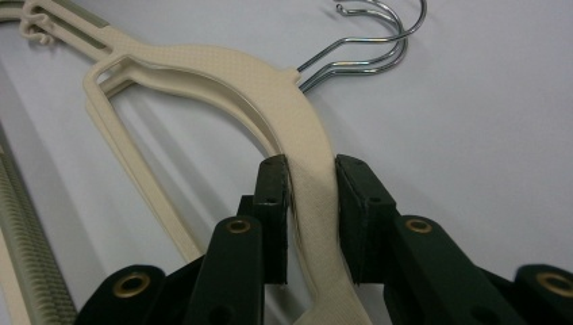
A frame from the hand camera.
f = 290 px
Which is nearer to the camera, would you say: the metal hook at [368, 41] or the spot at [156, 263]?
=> the spot at [156, 263]
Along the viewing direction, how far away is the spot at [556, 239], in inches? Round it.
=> 4in
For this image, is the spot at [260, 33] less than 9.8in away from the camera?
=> yes
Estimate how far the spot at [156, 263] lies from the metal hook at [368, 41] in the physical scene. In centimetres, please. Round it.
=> 14cm
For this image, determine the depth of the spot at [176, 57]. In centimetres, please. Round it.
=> 12cm
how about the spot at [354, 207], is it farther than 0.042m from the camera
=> yes
